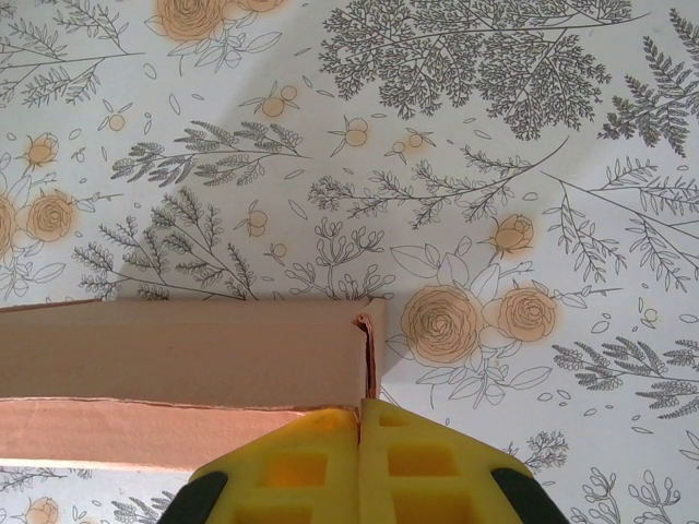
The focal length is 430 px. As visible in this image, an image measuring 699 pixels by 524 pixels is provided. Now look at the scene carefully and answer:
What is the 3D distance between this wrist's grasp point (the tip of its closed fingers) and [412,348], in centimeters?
12.1

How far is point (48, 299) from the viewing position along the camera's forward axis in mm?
234

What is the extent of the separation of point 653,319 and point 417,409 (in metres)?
0.120

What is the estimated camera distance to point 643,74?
8.11 inches

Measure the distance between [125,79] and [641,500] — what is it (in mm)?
340

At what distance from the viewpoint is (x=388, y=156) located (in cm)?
21.8

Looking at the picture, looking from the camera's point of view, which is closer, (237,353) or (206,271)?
(237,353)

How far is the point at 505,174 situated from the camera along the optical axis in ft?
0.691

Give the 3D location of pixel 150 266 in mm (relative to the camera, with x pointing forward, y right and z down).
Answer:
(228, -109, 3)

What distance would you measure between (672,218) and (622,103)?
0.200ft

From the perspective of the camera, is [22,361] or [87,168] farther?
[87,168]

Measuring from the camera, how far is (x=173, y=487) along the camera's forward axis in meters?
0.220

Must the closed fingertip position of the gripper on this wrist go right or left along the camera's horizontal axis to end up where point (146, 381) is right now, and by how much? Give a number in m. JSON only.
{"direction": "left", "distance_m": 0.052}

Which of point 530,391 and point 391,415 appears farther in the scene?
point 530,391

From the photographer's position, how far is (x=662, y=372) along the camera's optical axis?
19.8 cm

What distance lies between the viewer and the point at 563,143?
20.8 centimetres

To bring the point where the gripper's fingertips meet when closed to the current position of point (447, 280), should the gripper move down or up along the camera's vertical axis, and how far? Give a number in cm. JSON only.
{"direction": "up", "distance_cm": 2.7}

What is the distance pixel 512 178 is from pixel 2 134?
284 millimetres

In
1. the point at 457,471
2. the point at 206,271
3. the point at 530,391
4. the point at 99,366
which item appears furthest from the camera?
the point at 206,271

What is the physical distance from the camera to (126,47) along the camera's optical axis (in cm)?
23.7

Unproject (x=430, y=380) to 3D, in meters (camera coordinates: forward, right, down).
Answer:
(0.209, 0.038, 0.058)

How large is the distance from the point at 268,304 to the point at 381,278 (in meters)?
0.057

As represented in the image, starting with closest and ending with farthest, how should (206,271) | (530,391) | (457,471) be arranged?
(457,471) < (530,391) < (206,271)

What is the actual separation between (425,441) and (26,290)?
25.5 centimetres

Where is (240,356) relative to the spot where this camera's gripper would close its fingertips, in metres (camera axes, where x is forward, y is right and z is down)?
(0.017, -0.030, -0.011)

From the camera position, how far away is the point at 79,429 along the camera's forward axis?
0.102m

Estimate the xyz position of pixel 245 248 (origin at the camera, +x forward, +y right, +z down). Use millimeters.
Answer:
(223, -56, -7)
